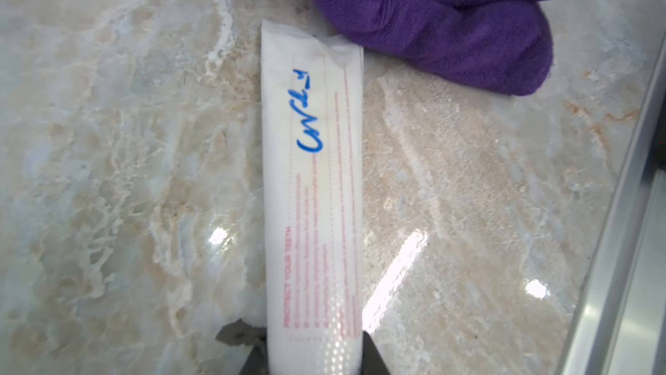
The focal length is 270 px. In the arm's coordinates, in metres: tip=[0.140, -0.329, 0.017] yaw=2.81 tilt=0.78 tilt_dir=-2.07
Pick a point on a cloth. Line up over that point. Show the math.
Cloth: pixel (437, 15)
Where the gripper would land: (317, 338)
Gap right in the image ≈ 0.056 m
Gap up in the image ≈ 0.129 m
Image right, in the arm's axes = (cos(yaw), sin(yaw)) = (cos(2.81), sin(2.81)) = (-0.946, 0.326)
Image up, in the arm's axes = (-sin(yaw), cos(yaw)) = (-0.326, -0.946)
Move = gap right * image right + gap up * image up = 0.056 * (-0.946, 0.326) + 0.129 * (-0.326, -0.946) = (-0.095, -0.104) m
Goal = tip + move = (0.140, -0.329) + (-0.095, -0.104) = (0.045, -0.433) m
Length of the move = sqrt((-0.095)^2 + (-0.104)^2) = 0.141 m
Lined up to begin with (within 0.02 m)? 0.141 >= 0.02, so no
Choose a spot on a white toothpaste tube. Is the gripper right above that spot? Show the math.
White toothpaste tube: pixel (313, 192)
Where the gripper would land: (317, 338)
Gap right in the image ≈ -0.003 m
Gap up in the image ≈ 0.046 m
Image right, in the arm's axes = (cos(yaw), sin(yaw)) = (cos(2.81), sin(2.81)) = (-0.946, 0.326)
Image up, in the arm's axes = (-sin(yaw), cos(yaw)) = (-0.326, -0.946)
Move = gap right * image right + gap up * image up = -0.003 * (-0.946, 0.326) + 0.046 * (-0.326, -0.946) = (-0.012, -0.044) m
Goal = tip + move = (0.140, -0.329) + (-0.012, -0.044) = (0.128, -0.373) m
Length of the move = sqrt((-0.012)^2 + (-0.044)^2) = 0.046 m
Lined up (within 0.02 m)? 0.046 >= 0.02, so no
